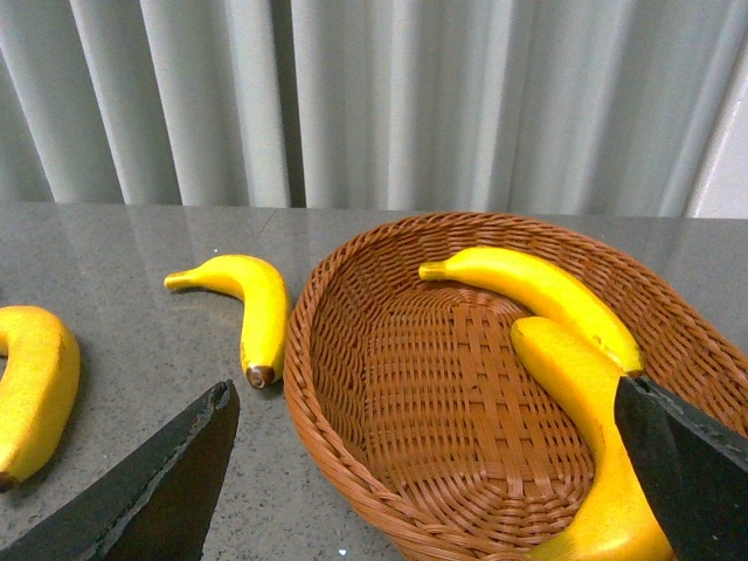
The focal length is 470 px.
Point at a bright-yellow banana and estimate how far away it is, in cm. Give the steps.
Position in the image: (523, 277)
Opposite edges: (453, 256), (632, 336)
Span in pixels = sqrt((632 - 453)**2 + (336 - 256)**2) = 196 px
Physical span ~ 15.6 cm
Distance = focal length * physical span / span in pixels = 470 * 15.6 / 196 = 37.4 cm
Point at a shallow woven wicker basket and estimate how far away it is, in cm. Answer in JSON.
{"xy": [418, 414], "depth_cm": 29.3}
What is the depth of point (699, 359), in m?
0.279
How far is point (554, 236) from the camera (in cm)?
40.7
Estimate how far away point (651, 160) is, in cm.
62.0
